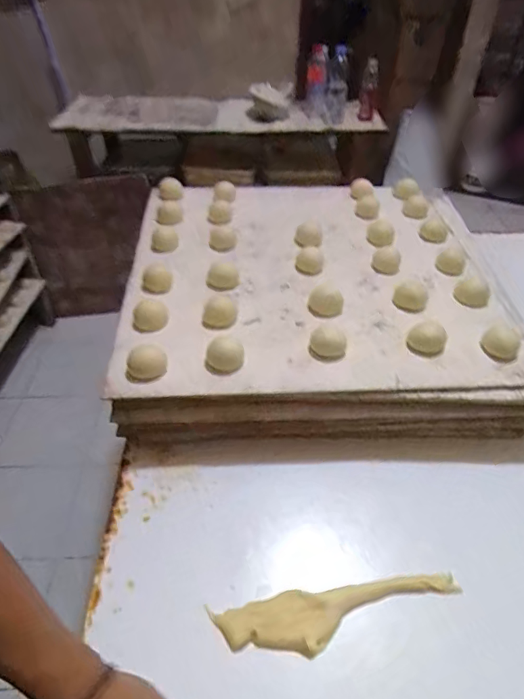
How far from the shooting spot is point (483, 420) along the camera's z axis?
68.5cm

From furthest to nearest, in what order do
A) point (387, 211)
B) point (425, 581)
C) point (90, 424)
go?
point (387, 211), point (90, 424), point (425, 581)

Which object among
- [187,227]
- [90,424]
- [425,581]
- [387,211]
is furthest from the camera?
[387,211]

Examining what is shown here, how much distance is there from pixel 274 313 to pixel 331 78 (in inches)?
59.13

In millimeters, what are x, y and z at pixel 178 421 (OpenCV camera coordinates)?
(-108, 93, 602)

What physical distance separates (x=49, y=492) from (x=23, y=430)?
9.5cm

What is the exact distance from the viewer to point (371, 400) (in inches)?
23.88

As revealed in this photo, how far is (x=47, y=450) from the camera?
1.909 ft

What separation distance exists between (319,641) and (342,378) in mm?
298

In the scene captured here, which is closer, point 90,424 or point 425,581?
point 425,581

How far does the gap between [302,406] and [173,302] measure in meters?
0.28

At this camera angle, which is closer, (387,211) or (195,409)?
(195,409)

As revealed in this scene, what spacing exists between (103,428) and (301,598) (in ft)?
1.02

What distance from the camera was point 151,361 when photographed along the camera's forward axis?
1.993 feet

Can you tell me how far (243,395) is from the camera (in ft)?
1.93

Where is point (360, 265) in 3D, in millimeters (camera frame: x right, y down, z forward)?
(172, -147, 813)

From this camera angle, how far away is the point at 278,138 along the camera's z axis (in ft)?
6.38

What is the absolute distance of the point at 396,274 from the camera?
0.81 m

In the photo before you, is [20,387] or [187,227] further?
[187,227]

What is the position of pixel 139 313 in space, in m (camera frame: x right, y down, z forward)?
(-0.178, -0.052, 0.677)

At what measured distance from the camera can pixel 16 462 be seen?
1.880 ft

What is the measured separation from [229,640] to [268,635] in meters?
0.04

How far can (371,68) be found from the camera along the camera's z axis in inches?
73.15
